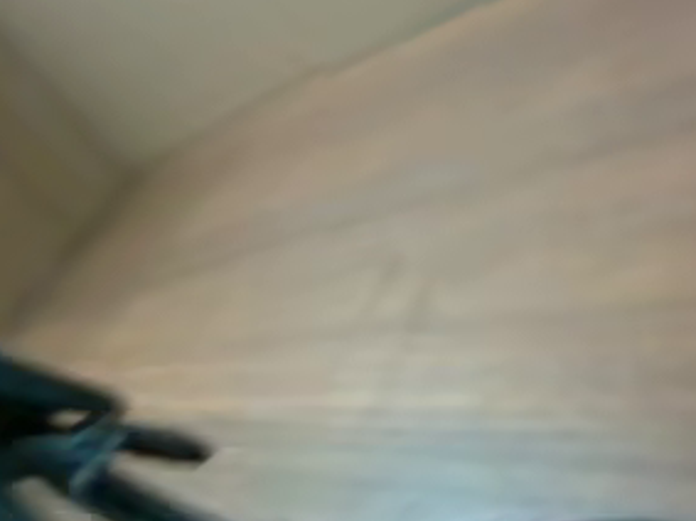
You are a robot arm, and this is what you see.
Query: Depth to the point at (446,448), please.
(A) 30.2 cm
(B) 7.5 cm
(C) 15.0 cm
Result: (A)
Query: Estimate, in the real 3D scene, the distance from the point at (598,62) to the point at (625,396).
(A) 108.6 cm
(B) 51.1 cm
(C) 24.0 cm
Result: (C)
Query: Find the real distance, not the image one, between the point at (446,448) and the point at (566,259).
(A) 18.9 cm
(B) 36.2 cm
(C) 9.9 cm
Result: (C)
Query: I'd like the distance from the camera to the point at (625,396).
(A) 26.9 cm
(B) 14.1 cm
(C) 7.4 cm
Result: (A)
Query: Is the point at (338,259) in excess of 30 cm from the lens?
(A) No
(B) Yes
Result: (B)
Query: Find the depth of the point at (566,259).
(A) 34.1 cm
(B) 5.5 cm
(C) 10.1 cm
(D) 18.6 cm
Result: (A)
